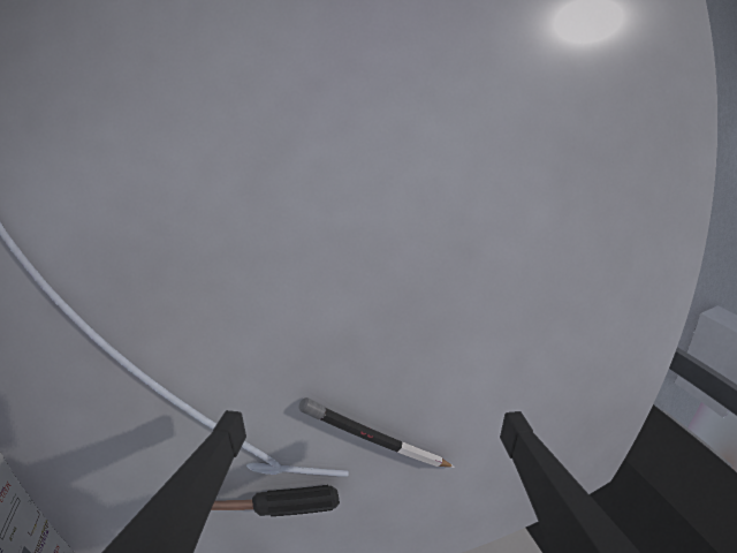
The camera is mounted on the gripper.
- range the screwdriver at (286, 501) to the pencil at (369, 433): 71 mm
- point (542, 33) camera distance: 137 mm
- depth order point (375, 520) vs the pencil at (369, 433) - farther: point (375, 520)
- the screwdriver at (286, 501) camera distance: 179 mm
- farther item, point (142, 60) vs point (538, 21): point (538, 21)
